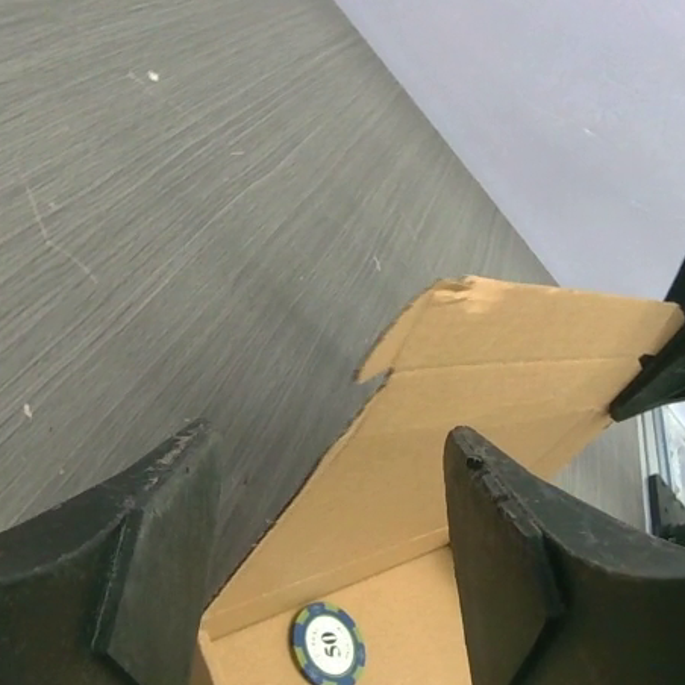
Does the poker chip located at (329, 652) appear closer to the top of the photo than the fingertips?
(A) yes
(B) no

B

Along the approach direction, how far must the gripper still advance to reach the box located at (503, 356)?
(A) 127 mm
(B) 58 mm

B

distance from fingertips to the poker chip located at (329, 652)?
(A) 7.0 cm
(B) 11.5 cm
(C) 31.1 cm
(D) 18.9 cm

D

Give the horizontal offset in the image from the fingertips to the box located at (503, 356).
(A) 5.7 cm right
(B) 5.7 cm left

A

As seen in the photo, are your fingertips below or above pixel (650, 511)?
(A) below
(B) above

B

